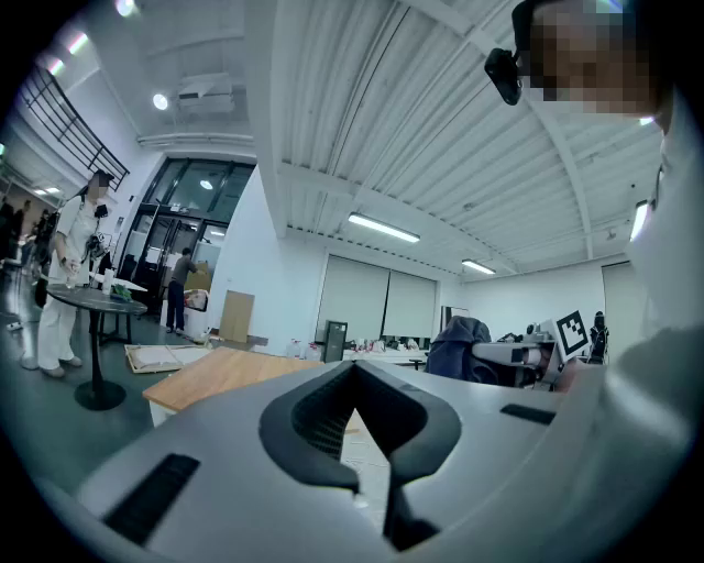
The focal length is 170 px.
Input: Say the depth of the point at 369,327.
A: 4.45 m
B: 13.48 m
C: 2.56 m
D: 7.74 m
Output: A
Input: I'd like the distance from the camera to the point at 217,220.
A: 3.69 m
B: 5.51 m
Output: A
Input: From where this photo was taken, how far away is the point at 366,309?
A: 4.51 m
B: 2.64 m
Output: A
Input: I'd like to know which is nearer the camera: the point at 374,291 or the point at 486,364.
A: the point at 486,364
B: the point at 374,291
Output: A
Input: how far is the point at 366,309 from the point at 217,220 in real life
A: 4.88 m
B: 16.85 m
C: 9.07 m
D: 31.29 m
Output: A
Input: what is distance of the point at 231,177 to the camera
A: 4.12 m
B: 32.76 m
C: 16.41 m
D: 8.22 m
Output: A
